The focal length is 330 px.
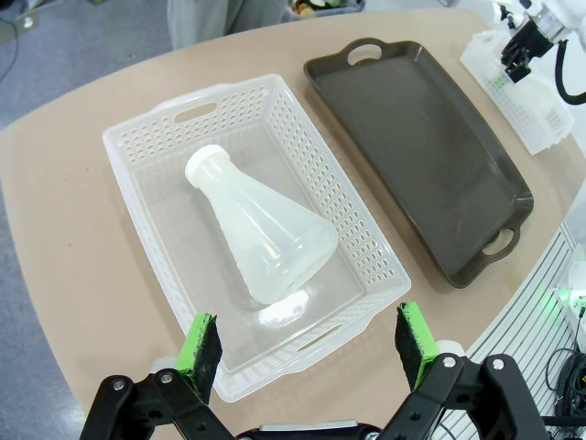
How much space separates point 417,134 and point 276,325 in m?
0.359

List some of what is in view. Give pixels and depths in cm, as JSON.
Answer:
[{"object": "dark brown rectangular tray", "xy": [421, 146], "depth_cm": 48.1}]

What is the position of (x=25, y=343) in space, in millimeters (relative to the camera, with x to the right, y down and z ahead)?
(-1044, 465, 928)

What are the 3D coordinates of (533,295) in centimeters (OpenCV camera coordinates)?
(56.3, 16.7, 62.0)

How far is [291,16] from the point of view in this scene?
163.2 cm

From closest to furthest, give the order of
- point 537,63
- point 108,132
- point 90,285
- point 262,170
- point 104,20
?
point 108,132
point 90,285
point 262,170
point 537,63
point 104,20

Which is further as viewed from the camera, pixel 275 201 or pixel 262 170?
pixel 262 170

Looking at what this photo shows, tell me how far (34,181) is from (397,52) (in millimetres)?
626

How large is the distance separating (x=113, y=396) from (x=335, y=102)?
0.469m

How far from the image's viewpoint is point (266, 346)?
34.0 cm

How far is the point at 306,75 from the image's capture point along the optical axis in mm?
441

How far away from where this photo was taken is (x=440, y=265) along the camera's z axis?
1.301 feet

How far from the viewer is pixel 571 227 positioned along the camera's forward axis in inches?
29.26

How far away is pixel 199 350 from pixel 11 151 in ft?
1.463

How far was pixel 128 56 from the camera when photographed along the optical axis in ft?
4.668

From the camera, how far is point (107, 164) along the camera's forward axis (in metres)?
0.362

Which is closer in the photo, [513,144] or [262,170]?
[262,170]

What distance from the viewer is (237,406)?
1.029 feet
